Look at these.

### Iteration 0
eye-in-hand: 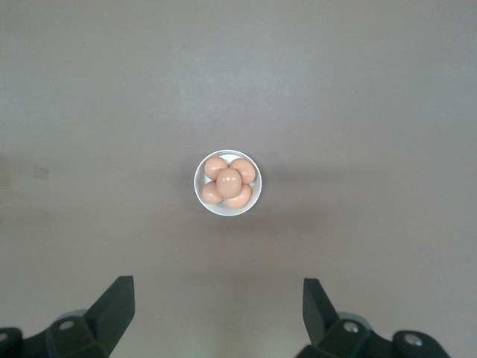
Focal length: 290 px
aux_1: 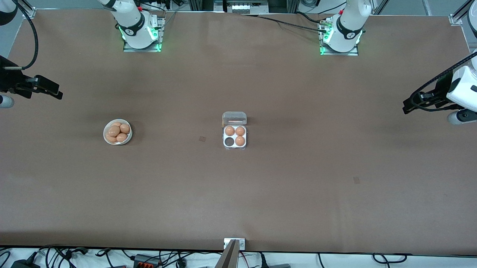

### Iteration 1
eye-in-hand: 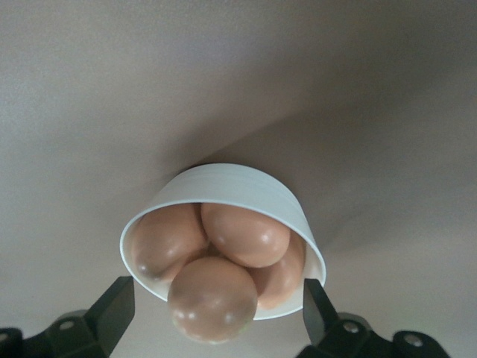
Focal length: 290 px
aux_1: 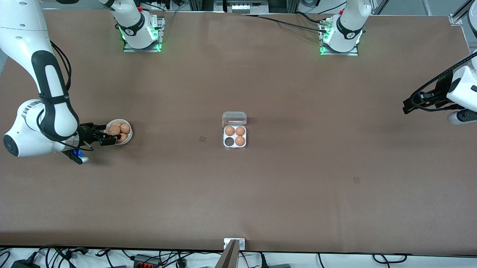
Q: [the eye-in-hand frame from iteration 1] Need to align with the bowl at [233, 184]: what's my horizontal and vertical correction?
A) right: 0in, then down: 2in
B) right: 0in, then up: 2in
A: B)
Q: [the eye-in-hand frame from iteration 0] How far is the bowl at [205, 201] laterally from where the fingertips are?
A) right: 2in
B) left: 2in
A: B)
